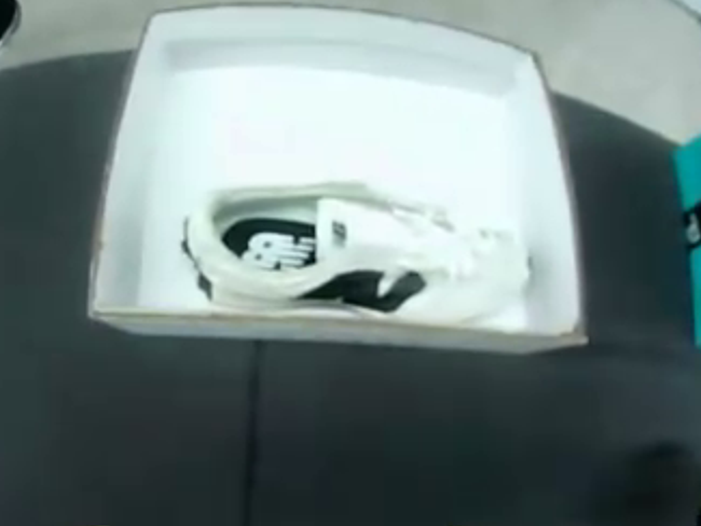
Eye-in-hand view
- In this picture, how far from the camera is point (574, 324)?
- 34 cm
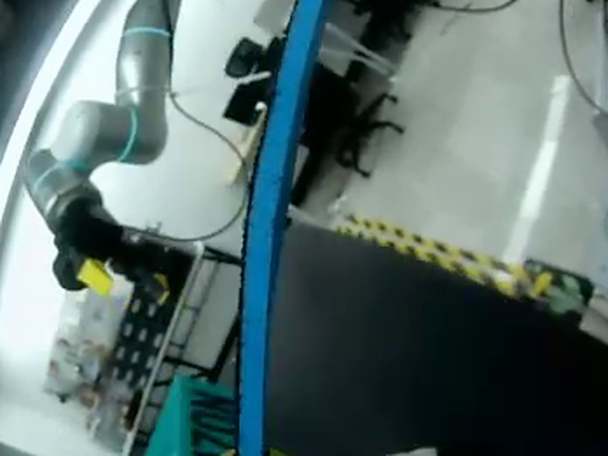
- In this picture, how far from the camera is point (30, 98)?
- 214 cm
